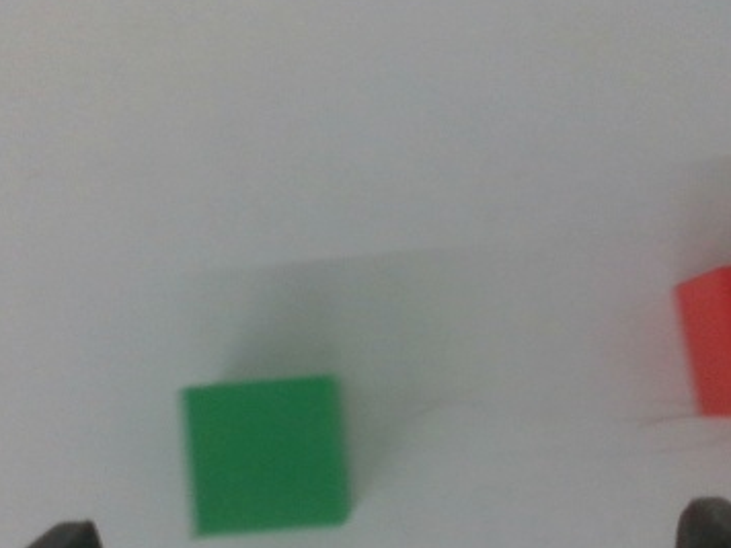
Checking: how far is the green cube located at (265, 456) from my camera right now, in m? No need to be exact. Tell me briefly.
The range from the camera to the green cube located at (265, 456) is 0.29 m.
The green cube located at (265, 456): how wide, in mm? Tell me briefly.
Width-wise, the green cube located at (265, 456) comes in at 48 mm.
